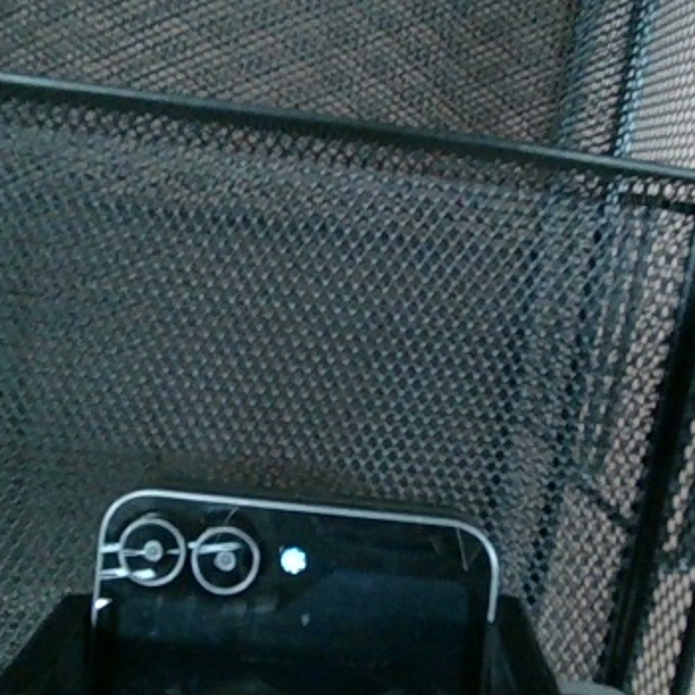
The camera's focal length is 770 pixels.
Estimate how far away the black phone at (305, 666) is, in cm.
14.0
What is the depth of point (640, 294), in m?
0.199
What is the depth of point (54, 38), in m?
0.270
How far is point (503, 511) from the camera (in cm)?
30.3
